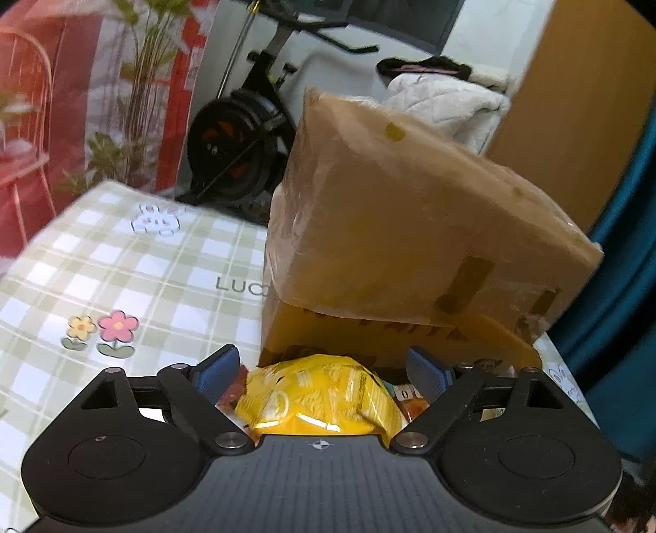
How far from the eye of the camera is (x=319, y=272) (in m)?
0.187

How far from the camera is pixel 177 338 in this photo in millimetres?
247

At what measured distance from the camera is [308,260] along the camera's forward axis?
183 millimetres

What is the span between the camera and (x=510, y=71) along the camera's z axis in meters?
0.604

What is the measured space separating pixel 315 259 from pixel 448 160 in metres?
0.096

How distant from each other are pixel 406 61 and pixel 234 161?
2.337ft

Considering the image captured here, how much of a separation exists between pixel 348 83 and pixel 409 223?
1.115 m

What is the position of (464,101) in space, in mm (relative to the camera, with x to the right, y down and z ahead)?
(350, -428, 585)

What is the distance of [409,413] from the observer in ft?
0.737

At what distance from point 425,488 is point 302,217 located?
0.155 metres

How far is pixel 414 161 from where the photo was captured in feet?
0.465

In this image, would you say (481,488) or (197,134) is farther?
(197,134)

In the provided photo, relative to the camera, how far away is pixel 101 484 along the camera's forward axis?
0.036 m

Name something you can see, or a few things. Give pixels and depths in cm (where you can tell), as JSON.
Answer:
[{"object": "yellow snack bag", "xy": [320, 404]}, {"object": "checked tablecloth", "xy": [135, 267], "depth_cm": 28.5}, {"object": "cardboard box", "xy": [410, 230], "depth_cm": 16.7}]

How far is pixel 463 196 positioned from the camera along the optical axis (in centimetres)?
15.1

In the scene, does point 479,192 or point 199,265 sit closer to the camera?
point 479,192

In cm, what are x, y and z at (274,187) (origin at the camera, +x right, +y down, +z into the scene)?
(-18.0, -34.7, 113.1)

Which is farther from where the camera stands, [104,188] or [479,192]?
[104,188]
